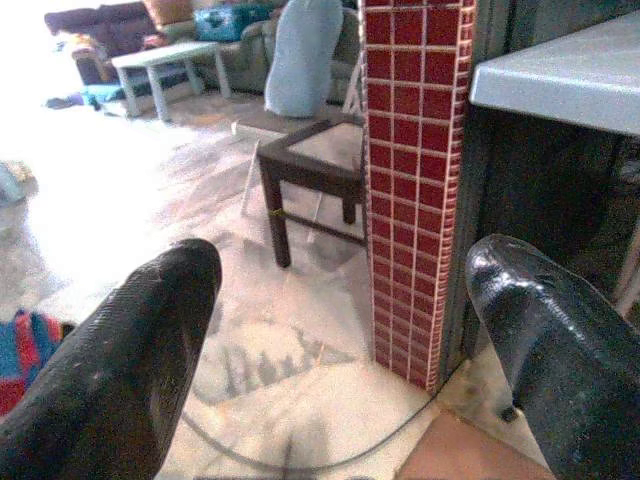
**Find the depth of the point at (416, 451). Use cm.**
approximately 82.8 cm

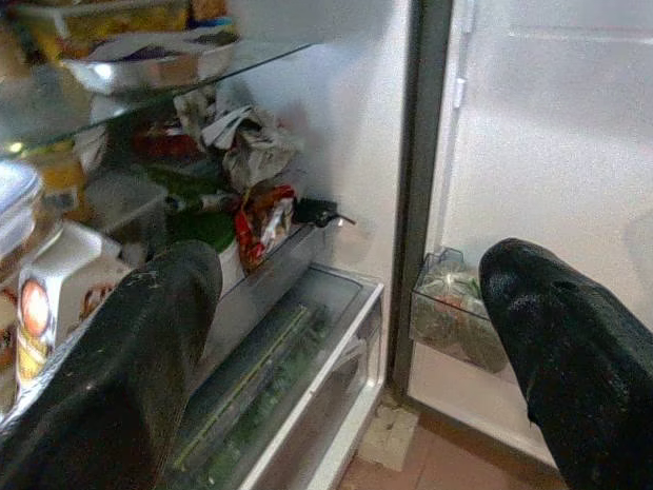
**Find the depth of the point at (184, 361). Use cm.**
approximately 7.8 cm

